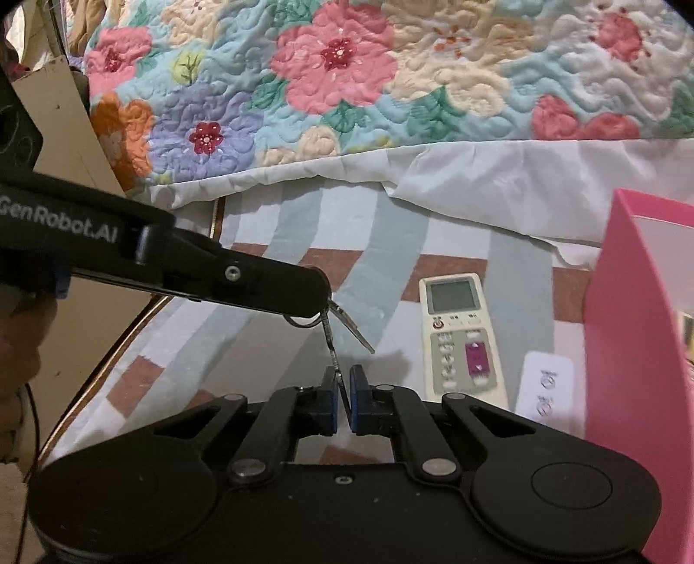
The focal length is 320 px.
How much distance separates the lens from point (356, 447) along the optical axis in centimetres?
18.9

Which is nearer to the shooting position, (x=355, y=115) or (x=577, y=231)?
(x=577, y=231)

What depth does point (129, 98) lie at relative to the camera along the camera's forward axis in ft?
1.014

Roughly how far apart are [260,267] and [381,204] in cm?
28.0

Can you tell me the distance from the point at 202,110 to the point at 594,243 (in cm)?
46.1

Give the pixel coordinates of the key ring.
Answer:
[303, 322]

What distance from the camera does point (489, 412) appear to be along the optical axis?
8.0cm

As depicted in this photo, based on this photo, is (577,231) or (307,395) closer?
(307,395)

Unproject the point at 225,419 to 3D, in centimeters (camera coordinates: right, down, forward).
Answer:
(-2.9, 3.0, 7.4)

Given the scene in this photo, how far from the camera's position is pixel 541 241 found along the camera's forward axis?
0.273m

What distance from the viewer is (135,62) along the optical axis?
0.301m

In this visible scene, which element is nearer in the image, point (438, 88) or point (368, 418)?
point (368, 418)

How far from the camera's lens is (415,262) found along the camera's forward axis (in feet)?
1.010

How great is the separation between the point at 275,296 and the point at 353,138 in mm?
280

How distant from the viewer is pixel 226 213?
444 millimetres

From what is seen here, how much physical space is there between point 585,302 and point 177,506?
11.38 inches

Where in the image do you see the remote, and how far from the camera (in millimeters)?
(459, 339), 210 millimeters

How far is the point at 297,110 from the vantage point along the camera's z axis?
1.085 feet

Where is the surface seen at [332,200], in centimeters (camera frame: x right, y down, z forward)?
(-1.1, -12.2, 37.8)
